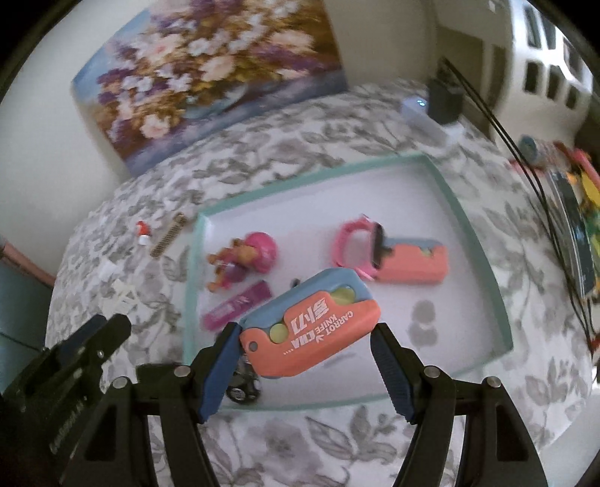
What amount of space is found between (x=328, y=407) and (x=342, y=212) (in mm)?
199

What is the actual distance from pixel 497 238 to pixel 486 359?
5.26 inches

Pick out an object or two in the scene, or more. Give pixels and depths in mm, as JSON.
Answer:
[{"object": "pink bar", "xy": [236, 305], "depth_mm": 222}, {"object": "carrot knife", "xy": [309, 329], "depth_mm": 107}]

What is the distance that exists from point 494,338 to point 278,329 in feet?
0.636

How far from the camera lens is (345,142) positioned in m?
0.309

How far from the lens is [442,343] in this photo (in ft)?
0.549

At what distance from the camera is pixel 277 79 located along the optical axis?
1.181 feet

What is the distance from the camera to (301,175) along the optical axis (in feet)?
0.978

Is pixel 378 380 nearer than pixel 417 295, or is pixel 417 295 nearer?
pixel 378 380

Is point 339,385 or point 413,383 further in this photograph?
point 339,385

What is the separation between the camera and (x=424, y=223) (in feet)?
0.719

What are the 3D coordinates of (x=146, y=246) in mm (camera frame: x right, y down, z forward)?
(-272, -30, 331)

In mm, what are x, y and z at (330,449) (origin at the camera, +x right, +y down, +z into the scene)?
(23, 161, 151)

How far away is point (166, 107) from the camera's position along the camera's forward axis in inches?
14.26

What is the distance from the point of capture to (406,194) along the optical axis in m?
0.240

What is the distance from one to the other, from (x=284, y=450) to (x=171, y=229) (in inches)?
12.64

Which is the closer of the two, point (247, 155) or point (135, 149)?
point (247, 155)

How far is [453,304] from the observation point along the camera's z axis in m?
0.178
